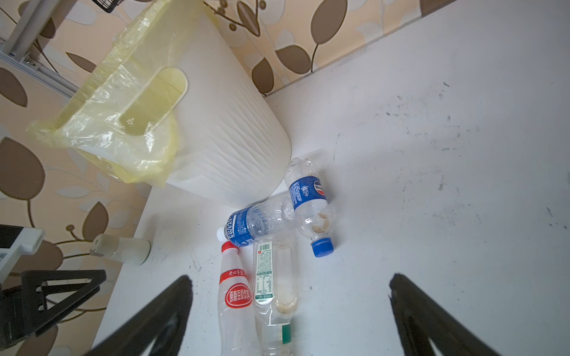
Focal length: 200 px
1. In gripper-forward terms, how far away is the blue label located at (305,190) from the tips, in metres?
0.213 m forward.
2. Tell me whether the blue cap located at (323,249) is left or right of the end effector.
Right!
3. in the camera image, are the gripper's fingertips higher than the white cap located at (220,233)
No.
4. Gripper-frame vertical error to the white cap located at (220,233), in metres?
In the gripper's frame, the vertical correction needed to align with the white cap located at (220,233) is 0.182 m down.
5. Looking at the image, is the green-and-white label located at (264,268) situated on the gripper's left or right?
Left, judging by the image.
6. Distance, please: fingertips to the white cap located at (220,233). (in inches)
The fingertips are 13.0 in from the white cap located at (220,233).
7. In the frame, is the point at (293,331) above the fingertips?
No.
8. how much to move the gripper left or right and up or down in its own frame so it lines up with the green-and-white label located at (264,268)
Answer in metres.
The in-plane displacement from the gripper axis to the green-and-white label located at (264,268) amounts to 0.039 m left and 0.159 m down.
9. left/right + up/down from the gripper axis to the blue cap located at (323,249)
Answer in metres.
To line the gripper up with the blue cap located at (323,249) in its own frame, it should move 0.047 m right and 0.129 m down.
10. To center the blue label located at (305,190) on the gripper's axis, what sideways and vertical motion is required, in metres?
To center the blue label located at (305,190) on the tool axis, the gripper moves 0.024 m right and 0.077 m down.
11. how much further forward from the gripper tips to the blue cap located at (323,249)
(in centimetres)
15.0 cm forward.
